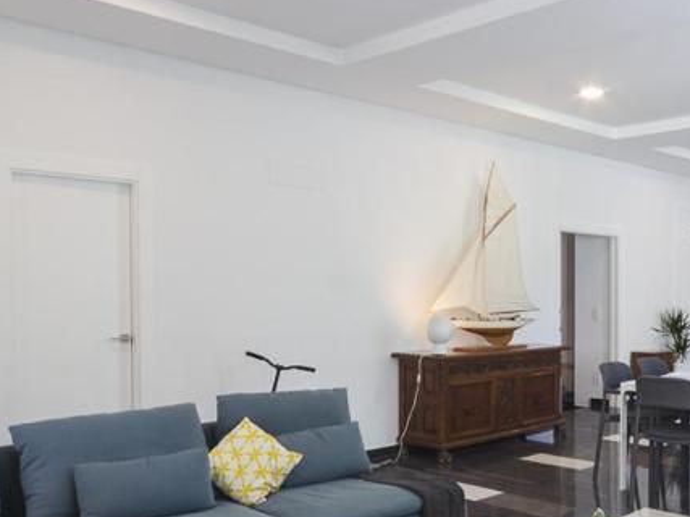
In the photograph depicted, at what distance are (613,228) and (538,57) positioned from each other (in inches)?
147

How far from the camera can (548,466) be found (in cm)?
607

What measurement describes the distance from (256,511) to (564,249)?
646cm

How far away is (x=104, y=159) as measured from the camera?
5138mm

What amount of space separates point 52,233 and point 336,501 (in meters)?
2.42

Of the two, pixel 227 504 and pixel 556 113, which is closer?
pixel 227 504

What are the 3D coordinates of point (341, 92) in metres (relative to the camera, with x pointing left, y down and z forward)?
(0.00, -1.18, 6.21)

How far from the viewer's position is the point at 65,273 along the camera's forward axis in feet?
16.6

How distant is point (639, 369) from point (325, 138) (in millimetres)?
3648

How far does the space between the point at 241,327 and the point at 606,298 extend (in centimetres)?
476

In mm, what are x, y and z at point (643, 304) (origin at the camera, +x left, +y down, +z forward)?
(-3366, 512, 9012)

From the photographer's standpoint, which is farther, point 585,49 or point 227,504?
point 585,49

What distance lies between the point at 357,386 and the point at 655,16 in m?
3.37

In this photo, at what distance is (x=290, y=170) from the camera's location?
5981 mm

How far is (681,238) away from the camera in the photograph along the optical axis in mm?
9606

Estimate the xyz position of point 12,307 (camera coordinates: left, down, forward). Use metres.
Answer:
(1.77, 0.29, 4.81)

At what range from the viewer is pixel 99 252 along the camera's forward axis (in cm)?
517

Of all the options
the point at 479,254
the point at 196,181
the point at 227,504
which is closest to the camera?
the point at 227,504

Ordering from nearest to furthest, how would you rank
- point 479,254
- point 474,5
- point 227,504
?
point 227,504 → point 474,5 → point 479,254

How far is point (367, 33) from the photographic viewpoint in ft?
16.8

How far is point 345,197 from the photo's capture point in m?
6.29

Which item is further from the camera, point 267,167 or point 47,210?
point 267,167

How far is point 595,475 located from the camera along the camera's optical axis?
211 inches
